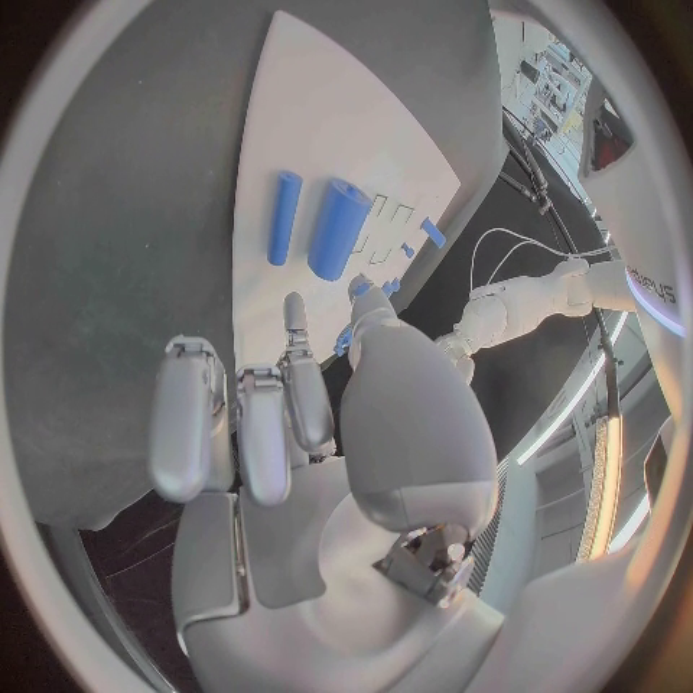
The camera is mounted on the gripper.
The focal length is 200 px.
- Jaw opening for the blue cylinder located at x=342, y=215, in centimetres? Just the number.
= 3.1
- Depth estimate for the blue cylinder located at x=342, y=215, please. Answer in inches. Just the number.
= 4.7
